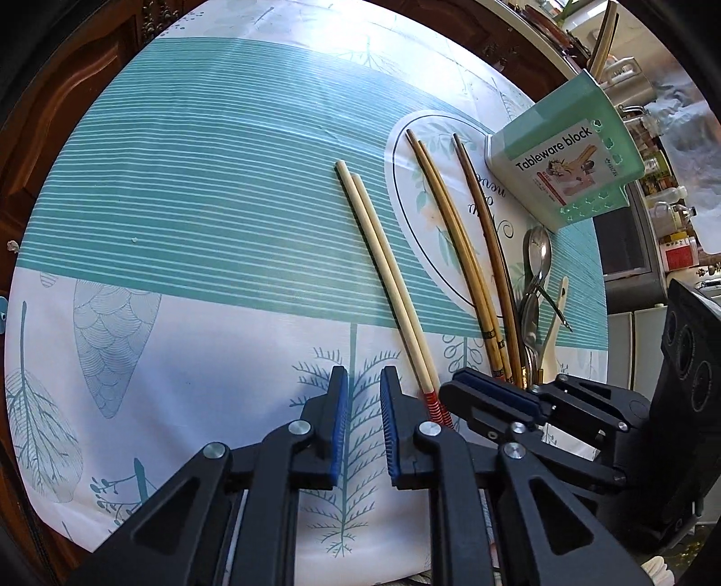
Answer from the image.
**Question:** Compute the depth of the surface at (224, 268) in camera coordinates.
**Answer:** Approximately 5 inches

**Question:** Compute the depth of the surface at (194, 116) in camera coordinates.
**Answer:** Approximately 5 inches

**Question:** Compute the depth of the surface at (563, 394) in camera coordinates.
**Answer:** Approximately 5 inches

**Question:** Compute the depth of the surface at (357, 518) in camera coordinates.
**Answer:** Approximately 5 inches

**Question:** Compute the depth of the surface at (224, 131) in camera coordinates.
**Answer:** Approximately 5 inches

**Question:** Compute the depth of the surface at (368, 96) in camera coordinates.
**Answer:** Approximately 7 inches

